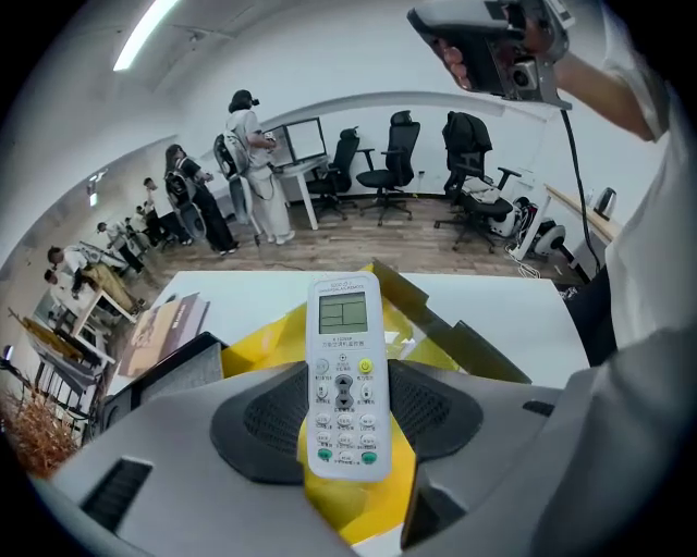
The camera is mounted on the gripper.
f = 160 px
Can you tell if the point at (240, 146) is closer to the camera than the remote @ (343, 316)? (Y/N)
N.
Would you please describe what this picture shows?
A wide-angle view from a gripper shows a white remote control with a small screen in front of a white table, with office chairs and several people in the room beyond.
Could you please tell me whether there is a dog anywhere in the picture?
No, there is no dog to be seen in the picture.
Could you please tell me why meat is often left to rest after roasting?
Resting helps the meat keep more of its juices when it is sliced.
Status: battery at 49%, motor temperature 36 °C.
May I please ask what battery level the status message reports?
The reported battery level is 49%.
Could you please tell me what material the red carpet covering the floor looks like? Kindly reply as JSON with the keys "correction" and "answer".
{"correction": "The floor is not covered by a red carpet.", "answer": "It has a brownish wood-look surface with plank lines."}
